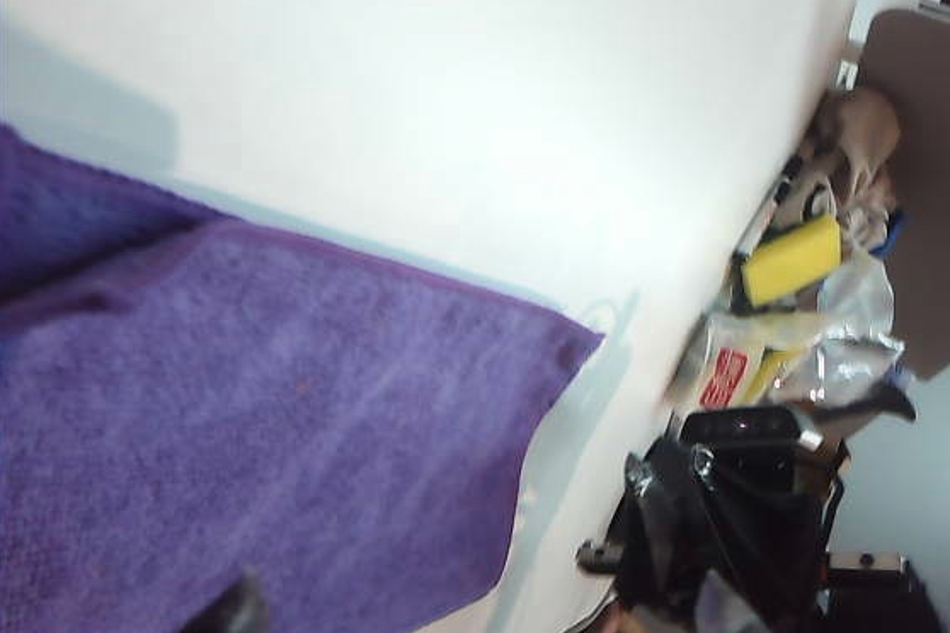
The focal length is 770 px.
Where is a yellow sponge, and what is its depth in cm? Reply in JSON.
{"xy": [804, 254], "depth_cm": 80.4}
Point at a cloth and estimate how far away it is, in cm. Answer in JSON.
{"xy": [232, 395], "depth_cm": 17.1}
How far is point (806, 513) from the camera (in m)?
0.380
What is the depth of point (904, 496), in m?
2.957
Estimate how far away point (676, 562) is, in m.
0.384
